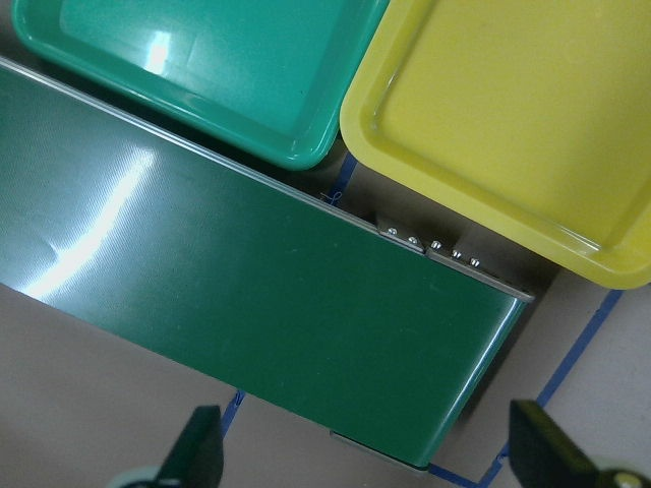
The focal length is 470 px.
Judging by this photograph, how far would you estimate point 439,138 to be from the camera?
0.36 metres

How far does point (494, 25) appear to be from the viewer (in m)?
0.34

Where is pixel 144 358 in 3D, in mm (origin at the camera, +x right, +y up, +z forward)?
(-166, -104, 431)

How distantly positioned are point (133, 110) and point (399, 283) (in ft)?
0.79

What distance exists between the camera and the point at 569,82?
340mm

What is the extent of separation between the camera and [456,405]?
0.34m

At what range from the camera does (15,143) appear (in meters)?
0.32

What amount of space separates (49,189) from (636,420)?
19.69 inches

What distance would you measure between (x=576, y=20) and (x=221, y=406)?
1.390ft

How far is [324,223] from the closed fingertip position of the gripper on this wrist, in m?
0.17

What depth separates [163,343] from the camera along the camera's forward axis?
1.125ft

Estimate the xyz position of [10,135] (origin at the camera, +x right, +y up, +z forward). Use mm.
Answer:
(-213, 73, 316)

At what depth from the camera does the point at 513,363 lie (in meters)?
0.40

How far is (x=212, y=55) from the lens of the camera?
0.36 m

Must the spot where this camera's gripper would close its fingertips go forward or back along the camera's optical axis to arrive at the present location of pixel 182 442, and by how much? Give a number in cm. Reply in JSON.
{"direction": "back", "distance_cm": 3.8}

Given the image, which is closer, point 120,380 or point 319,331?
point 319,331

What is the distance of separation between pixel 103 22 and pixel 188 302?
0.22m

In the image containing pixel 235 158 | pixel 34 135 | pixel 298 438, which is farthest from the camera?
pixel 298 438

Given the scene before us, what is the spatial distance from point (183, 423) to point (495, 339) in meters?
0.30

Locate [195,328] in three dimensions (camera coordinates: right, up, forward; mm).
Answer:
(-94, -61, 339)

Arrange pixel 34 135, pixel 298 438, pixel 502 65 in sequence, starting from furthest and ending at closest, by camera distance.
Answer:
pixel 298 438 → pixel 502 65 → pixel 34 135

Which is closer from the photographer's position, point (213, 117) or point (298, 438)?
point (213, 117)

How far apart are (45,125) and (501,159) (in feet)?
1.06

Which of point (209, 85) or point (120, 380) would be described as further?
point (120, 380)

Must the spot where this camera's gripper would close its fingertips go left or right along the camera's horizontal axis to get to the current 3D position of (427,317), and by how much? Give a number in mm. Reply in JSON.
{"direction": "right", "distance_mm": 56}

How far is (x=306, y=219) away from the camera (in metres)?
0.31

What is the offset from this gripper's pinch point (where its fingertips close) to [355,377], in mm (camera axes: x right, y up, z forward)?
(8, -38, 177)
